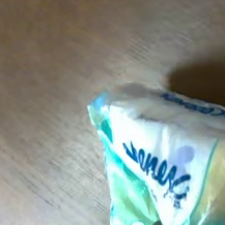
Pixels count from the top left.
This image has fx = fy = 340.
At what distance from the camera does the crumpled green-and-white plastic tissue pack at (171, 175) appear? 6.5 cm
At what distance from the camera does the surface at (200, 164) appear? 6.0 cm
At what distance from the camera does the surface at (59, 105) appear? 15.7 cm
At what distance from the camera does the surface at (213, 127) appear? 6.3 cm
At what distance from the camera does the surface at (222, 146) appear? 5.9 cm
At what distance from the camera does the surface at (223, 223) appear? 6.2 cm
